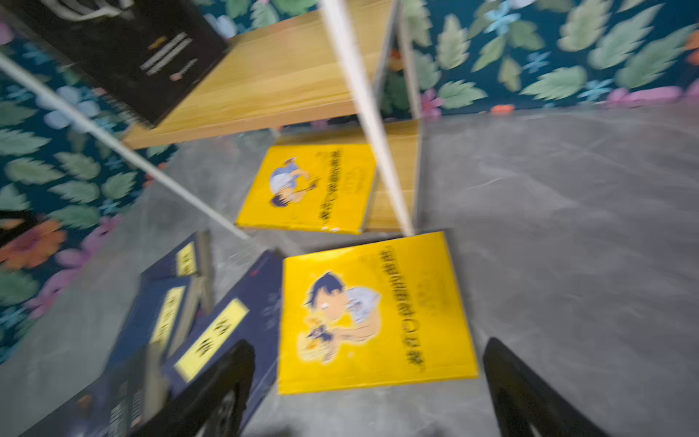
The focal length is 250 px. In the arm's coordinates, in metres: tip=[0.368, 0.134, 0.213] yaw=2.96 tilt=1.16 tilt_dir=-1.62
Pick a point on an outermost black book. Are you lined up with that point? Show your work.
Outermost black book: pixel (144, 47)
Where the gripper would land if lowered vertically: (422, 392)
Error right in the picture ≈ -0.206 m
Error up in the picture ≈ 0.256 m
Picture right, in the arm's axes = (cos(yaw), sin(yaw)) = (cos(2.96), sin(2.96)) = (-0.984, 0.181)
Picture up, in the arm's axes = (-sin(yaw), cos(yaw)) = (-0.181, -0.984)
Move = error right * picture right + error up * picture up = -0.206 * (-0.984, 0.181) + 0.256 * (-0.181, -0.984) = (0.156, -0.289) m
Target = tip + move = (0.368, 0.134) + (0.156, -0.289) = (0.524, -0.155) m
Distance to move = sqrt(0.156^2 + (-0.289)^2) = 0.328 m
Lined up (within 0.02 m)? 0.328 >= 0.02, so no
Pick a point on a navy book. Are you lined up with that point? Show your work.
Navy book: pixel (244, 317)
Where the gripper would land if lowered vertically: (422, 392)
Error right in the picture ≈ -0.226 m
Error up in the picture ≈ 0.085 m
Picture right, in the arm's axes = (cos(yaw), sin(yaw)) = (cos(2.96), sin(2.96)) = (-0.984, 0.181)
Picture up, in the arm's axes = (-sin(yaw), cos(yaw)) = (-0.181, -0.984)
Move = error right * picture right + error up * picture up = -0.226 * (-0.984, 0.181) + 0.085 * (-0.181, -0.984) = (0.207, -0.125) m
Target = tip + move = (0.368, 0.134) + (0.207, -0.125) = (0.575, 0.009) m
Distance to move = sqrt(0.207^2 + (-0.125)^2) = 0.242 m
Lined up (within 0.02 m)? 0.242 >= 0.02, so no
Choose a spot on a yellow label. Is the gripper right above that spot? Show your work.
Yellow label: pixel (197, 355)
Where the gripper would land if lowered vertically: (422, 392)
Error right in the picture ≈ -0.278 m
Error up in the picture ≈ 0.043 m
Picture right, in the arm's axes = (cos(yaw), sin(yaw)) = (cos(2.96), sin(2.96)) = (-0.984, 0.181)
Picture up, in the arm's axes = (-sin(yaw), cos(yaw)) = (-0.181, -0.984)
Move = error right * picture right + error up * picture up = -0.278 * (-0.984, 0.181) + 0.043 * (-0.181, -0.984) = (0.266, -0.093) m
Target = tip + move = (0.368, 0.134) + (0.266, -0.093) = (0.634, 0.041) m
Distance to move = sqrt(0.266^2 + (-0.093)^2) = 0.282 m
Lined up (within 0.02 m)? 0.282 >= 0.02, so no
